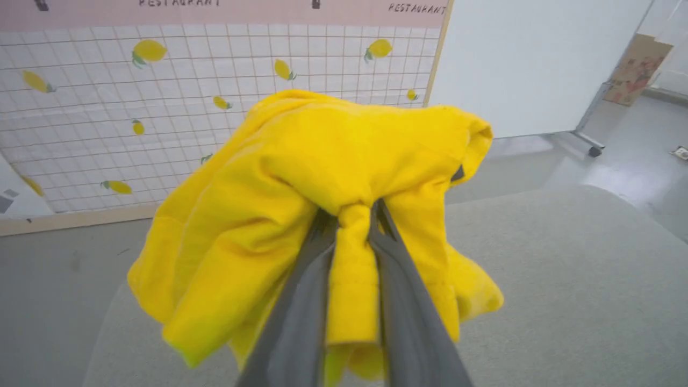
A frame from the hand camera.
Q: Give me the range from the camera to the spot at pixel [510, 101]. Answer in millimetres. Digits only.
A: 1218
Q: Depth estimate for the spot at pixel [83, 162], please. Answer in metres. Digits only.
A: 0.719
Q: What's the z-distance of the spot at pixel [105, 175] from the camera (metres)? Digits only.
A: 0.762
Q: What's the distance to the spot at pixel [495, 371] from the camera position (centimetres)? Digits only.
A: 30.5
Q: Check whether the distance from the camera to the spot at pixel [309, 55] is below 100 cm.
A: yes
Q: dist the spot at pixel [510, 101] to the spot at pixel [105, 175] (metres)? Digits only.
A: 1.612
